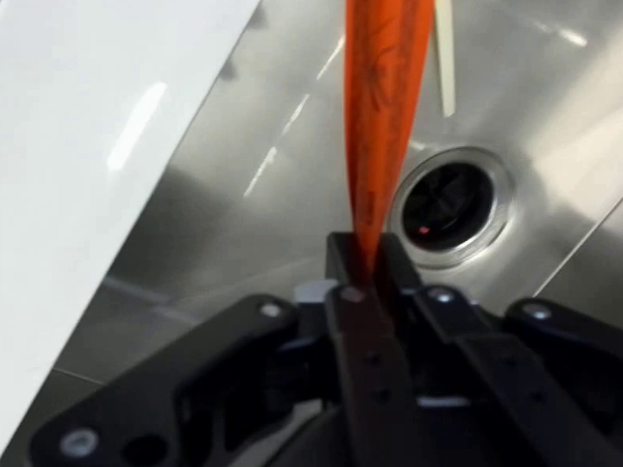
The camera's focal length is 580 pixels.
> Can you tell if the packet at pixel 389,65 is closer to the camera than point 50,193? Answer yes or no.
Yes
> From where this photo was taken, how far away is point 430,425?
95 millimeters
> Tell me the distance between point 470,348 and the packet at pixel 389,65.
67 millimeters
> How far into the scene is point 524,406, counting from the camera?
91 millimeters
